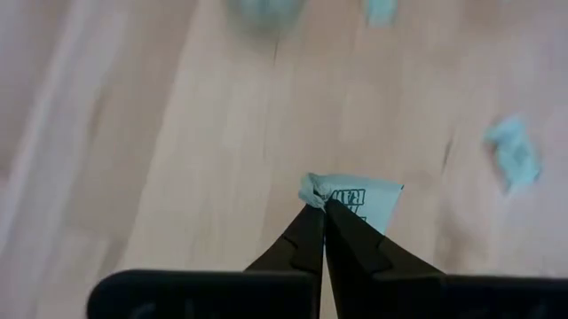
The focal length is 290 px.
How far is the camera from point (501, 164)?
0.263 m

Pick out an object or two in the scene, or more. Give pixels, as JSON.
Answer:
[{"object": "light-green sweetener packet", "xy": [360, 203]}]

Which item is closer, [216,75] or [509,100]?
[216,75]

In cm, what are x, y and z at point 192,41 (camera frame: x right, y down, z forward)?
(-7.9, -10.1, 23.8)

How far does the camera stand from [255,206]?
22.4cm

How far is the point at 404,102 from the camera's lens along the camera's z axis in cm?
25.9

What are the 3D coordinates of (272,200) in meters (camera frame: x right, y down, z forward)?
(-0.012, 0.030, 0.227)

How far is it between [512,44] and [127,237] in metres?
0.395

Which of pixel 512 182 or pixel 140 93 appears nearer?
pixel 140 93

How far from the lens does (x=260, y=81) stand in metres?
0.242

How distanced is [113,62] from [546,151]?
0.396 meters

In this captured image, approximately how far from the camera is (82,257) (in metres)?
0.201

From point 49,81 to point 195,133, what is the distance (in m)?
0.116

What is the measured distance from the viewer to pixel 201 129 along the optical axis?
0.228 metres

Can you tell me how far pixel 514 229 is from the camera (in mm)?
255

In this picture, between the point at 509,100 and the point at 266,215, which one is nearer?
the point at 266,215

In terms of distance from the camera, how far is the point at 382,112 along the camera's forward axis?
254mm

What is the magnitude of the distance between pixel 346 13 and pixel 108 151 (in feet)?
0.770
